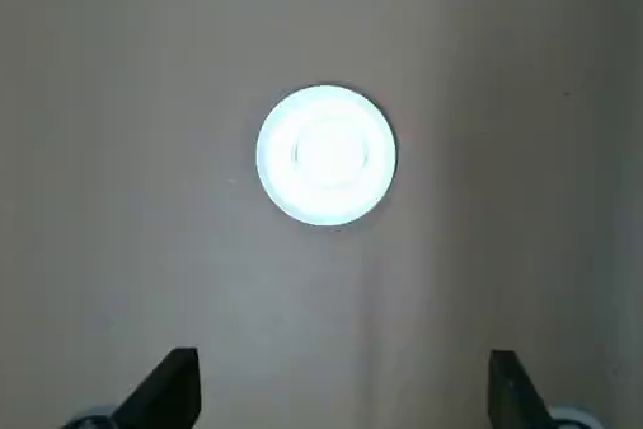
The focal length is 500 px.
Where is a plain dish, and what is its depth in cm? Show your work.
Position in the image: (327, 155)
Endpoints: (256, 155), (397, 155)
Size in pixels = 397 - 256 = 141 px
Physical size ≈ 19.0 cm
Distance from the camera = focal length * physical size / size in pixels = 500 * 19.0 / 141 = 67.4 cm
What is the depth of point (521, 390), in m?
0.115
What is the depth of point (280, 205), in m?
0.666
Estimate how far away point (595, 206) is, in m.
0.687
